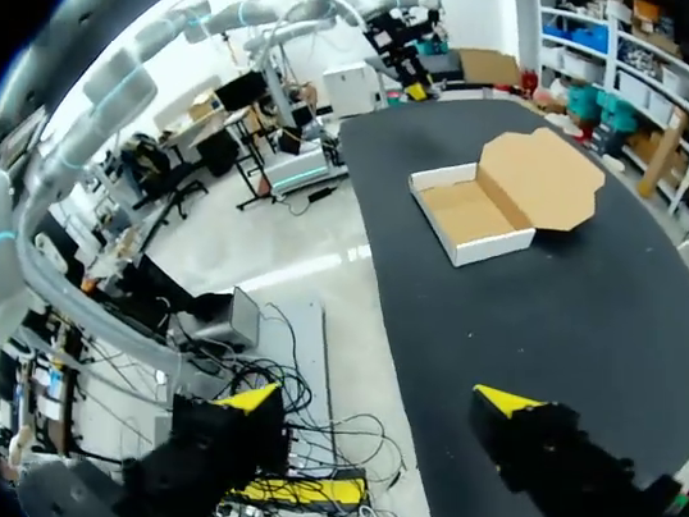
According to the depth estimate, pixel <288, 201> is 1.98 m from the camera.
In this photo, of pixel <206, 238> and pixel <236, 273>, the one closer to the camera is pixel <236, 273>.
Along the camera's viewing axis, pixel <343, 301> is 1.28 m out.
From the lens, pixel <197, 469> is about 0.05 m away.
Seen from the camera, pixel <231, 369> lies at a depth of 1.04 m.
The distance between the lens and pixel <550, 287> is 0.31 m.
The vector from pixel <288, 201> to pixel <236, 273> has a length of 0.67 m.
